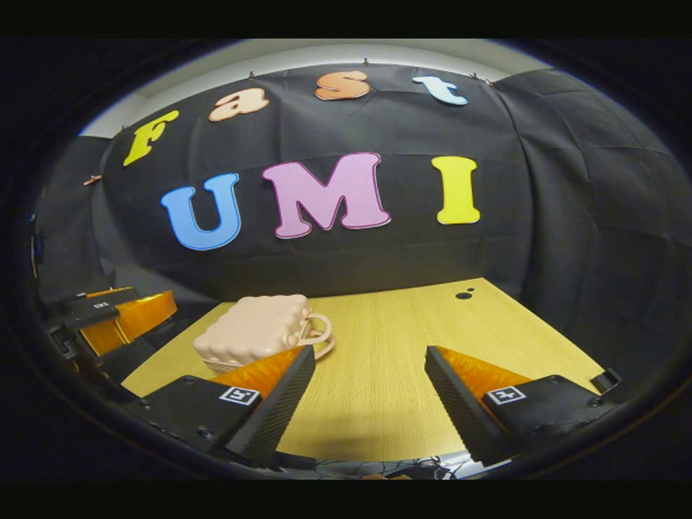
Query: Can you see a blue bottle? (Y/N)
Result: N
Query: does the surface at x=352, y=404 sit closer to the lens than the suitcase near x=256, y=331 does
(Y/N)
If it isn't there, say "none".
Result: Y
